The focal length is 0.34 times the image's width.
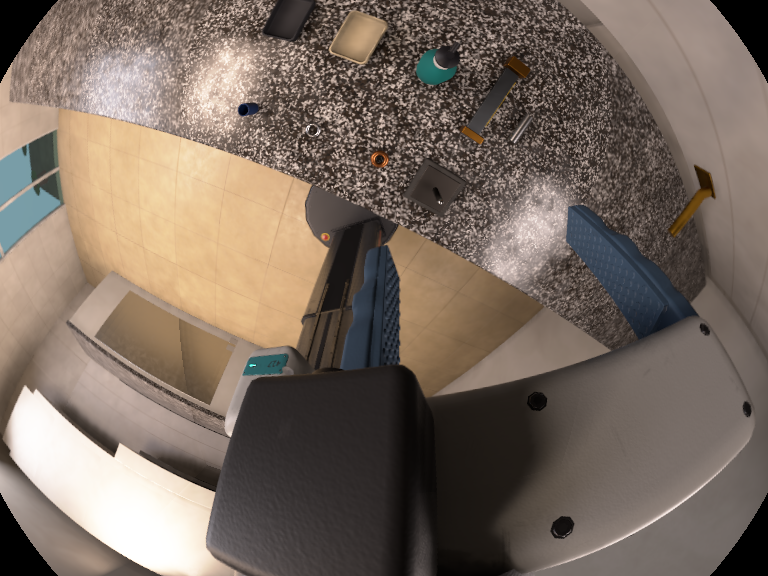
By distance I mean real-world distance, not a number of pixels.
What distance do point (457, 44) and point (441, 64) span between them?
36 mm

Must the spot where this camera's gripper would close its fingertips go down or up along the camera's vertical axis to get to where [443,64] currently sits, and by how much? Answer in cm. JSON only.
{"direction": "up", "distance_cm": 26.5}

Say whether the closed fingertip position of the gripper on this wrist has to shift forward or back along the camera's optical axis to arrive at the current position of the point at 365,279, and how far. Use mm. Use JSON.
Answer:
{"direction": "back", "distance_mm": 21}

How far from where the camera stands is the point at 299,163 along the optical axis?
498mm

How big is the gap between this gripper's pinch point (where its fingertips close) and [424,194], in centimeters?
43.2

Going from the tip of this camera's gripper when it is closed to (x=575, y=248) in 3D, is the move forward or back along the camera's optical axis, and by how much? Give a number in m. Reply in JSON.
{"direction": "back", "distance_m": 0.026}

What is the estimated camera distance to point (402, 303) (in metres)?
1.99

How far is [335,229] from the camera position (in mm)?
1333

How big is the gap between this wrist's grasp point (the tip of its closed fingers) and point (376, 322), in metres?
0.05

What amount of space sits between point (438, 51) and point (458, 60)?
2.8 centimetres

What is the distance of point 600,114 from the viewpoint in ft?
1.16

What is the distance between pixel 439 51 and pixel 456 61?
2.5cm

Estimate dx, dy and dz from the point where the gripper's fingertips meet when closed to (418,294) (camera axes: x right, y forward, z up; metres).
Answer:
(0.249, 1.793, -0.062)

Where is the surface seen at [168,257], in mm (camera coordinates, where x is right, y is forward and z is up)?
(-1928, 1783, 273)

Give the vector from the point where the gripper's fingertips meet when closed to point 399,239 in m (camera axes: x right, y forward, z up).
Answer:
(0.092, 1.503, 0.293)

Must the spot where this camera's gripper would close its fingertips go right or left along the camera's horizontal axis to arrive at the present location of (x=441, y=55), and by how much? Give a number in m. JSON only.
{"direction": "right", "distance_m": 0.065}

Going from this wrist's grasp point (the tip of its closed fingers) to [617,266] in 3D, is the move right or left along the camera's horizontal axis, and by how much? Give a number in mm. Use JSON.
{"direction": "right", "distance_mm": 88}

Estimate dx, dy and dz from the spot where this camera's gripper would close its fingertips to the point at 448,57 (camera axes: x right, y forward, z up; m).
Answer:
(0.072, 0.087, 0.263)

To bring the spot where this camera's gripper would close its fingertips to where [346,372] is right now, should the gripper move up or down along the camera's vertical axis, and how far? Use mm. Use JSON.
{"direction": "down", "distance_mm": 27}

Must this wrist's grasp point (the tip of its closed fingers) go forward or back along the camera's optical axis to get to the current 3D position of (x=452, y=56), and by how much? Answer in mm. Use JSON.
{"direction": "forward", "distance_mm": 85}
